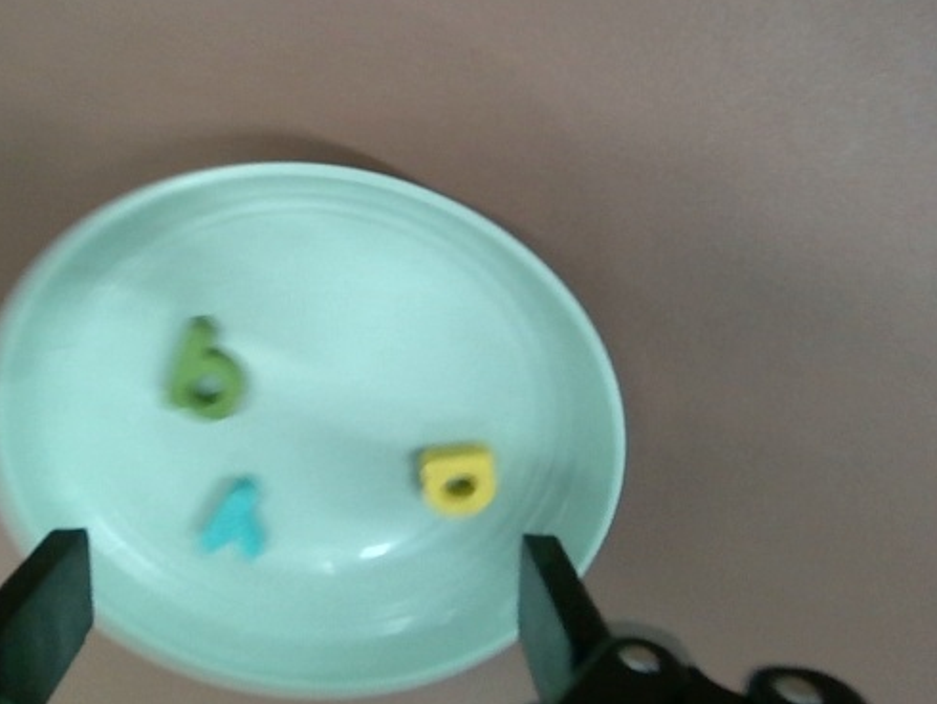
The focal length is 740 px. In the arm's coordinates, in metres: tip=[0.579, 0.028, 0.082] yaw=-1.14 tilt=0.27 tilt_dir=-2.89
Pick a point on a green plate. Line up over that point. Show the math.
Green plate: pixel (320, 251)
Where the gripper would land: (336, 372)
Error right in the picture ≈ -0.004 m
Error up in the picture ≈ 0.042 m
Picture right, in the arm's axes = (cos(yaw), sin(yaw)) = (cos(-1.14), sin(-1.14)) = (0.418, -0.909)
Picture up, in the arm's axes = (-sin(yaw), cos(yaw)) = (0.909, 0.418)
Move = error right × picture right + error up × picture up = -0.004 × (0.418, -0.909) + 0.042 × (0.909, 0.418) = (0.037, 0.021) m
Goal = tip + move = (0.579, 0.028) + (0.037, 0.021) = (0.616, 0.049) m
Length of the move = √(0.037² + 0.021²) = 0.043 m
Already lined up (within 0.02 m)? 0.043 ≥ 0.02, so no
